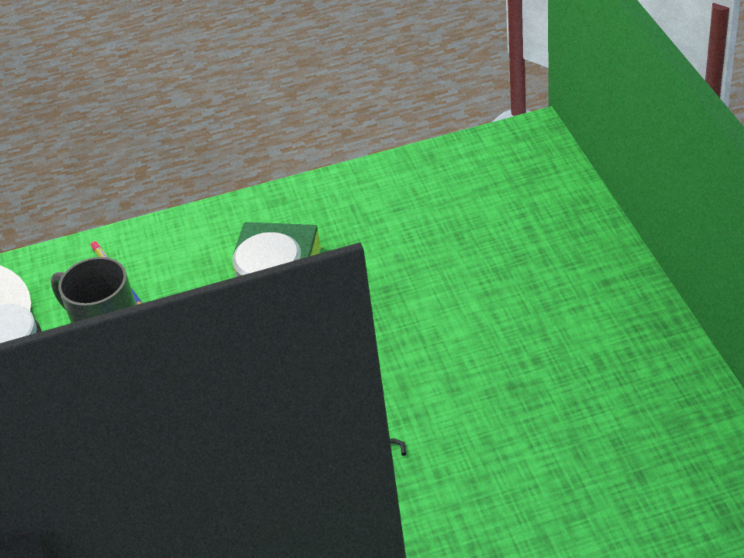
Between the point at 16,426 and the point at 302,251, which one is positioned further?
the point at 302,251

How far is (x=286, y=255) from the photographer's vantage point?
1436 millimetres

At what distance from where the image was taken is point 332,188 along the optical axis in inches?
65.98

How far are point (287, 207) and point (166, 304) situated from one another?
0.781 meters

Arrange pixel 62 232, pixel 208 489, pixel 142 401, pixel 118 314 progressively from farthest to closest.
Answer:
pixel 62 232 > pixel 208 489 > pixel 142 401 > pixel 118 314

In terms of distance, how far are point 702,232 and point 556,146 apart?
1.147 feet

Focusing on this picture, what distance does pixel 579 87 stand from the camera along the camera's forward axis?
162.7 cm

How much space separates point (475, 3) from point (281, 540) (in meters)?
2.682

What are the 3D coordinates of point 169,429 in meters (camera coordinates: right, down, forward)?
(-0.146, 0.108, 0.966)

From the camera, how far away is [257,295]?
0.904 meters

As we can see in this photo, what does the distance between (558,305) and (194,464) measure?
0.612m

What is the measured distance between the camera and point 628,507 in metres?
1.298

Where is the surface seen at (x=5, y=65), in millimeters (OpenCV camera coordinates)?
(-978, -569, 3583)

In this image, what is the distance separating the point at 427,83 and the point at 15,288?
192.2 centimetres

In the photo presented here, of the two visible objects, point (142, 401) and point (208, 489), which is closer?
point (142, 401)

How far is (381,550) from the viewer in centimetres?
114.4

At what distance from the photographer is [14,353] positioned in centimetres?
87.4

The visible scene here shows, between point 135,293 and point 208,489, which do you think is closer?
point 208,489

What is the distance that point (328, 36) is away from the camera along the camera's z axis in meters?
3.533

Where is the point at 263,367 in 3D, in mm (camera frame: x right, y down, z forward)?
(-77, 63, 952)

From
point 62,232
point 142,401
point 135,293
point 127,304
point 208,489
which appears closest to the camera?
point 142,401

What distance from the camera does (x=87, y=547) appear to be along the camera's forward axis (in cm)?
102.6

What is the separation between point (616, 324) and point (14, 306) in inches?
25.53
